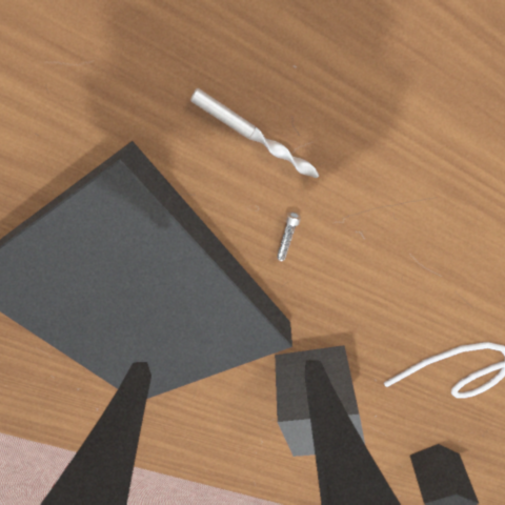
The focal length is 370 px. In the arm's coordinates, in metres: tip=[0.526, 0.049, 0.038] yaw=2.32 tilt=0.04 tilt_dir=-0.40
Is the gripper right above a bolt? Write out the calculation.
Bolt: pixel (288, 234)
Going straight down, the gripper lands at: (237, 236)
Offset right in the image ~ 0.029 m
Offset up in the image ~ 0.006 m
Image right, in the arm's axes = (cos(yaw), sin(yaw)) = (cos(2.32), sin(2.32)) = (-0.681, 0.732)
Image up, in the arm's axes = (-sin(yaw), cos(yaw)) = (-0.732, -0.681)
Move = offset right * image right + offset up * image up = 0.029 * (-0.681, 0.732) + 0.006 * (-0.732, -0.681) = (-0.024, 0.017) m
Target = tip + move = (0.526, 0.049) + (-0.024, 0.017) = (0.502, 0.066) m
Distance to move = sqrt((-0.024)**2 + 0.017**2) = 0.029 m
Lined up (within 0.02 m)? 0.029 >= 0.02, so no
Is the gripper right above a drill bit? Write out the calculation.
Drill bit: pixel (248, 130)
Going straight down, the gripper lands at: (237, 236)
Offset right in the image ~ 0.008 m
Offset up in the image ~ 0.062 m
Image right, in the arm's axes = (cos(yaw), sin(yaw)) = (cos(2.32), sin(2.32)) = (-0.681, 0.732)
Image up, in the arm's axes = (-sin(yaw), cos(yaw)) = (-0.732, -0.681)
Move = offset right * image right + offset up * image up = 0.008 * (-0.681, 0.732) + 0.062 * (-0.732, -0.681) = (-0.051, -0.036) m
Target = tip + move = (0.526, 0.049) + (-0.051, -0.036) = (0.475, 0.013) m
Distance to move = sqrt((-0.051)**2 + (-0.036)**2) = 0.062 m
Lined up (within 0.02 m)? 0.062 >= 0.02, so no
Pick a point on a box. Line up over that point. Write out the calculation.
Box: pixel (129, 281)
Going straight down, the gripper lands at: (237, 236)
Offset right in the image ~ -0.057 m
Offset up in the image ~ -0.015 m
Image right, in the arm's axes = (cos(yaw), sin(yaw)) = (cos(2.32), sin(2.32)) = (-0.681, 0.732)
Image up, in the arm's axes = (-sin(yaw), cos(yaw)) = (-0.732, -0.681)
Move = offset right * image right + offset up * image up = -0.057 * (-0.681, 0.732) + (-0.015) * (-0.732, -0.681) = (0.050, -0.032) m
Target = tip + move = (0.526, 0.049) + (0.050, -0.032) = (0.576, 0.017) m
Distance to move = sqrt(0.050**2 + (-0.032)**2) = 0.059 m
Lined up before the move (within 0.02 m)? 0.059 >= 0.02, so no
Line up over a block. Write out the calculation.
Block: pixel (296, 394)
Going straight down, the gripper lands at: (237, 236)
Offset right in the image ~ 0.038 m
Offset up in the image ~ -0.105 m
Image right, in the arm's axes = (cos(yaw), sin(yaw)) = (cos(2.32), sin(2.32)) = (-0.681, 0.732)
Image up, in the arm's axes = (-sin(yaw), cos(yaw)) = (-0.732, -0.681)
Move = offset right * image right + offset up * image up = 0.038 * (-0.681, 0.732) + (-0.105) * (-0.732, -0.681) = (0.051, 0.099) m
Target = tip + move = (0.526, 0.049) + (0.051, 0.099) = (0.577, 0.148) m
Distance to move = sqrt(0.051**2 + 0.099**2) = 0.111 m
Lined up before the move (within 0.02 m)? 0.111 >= 0.02, so no
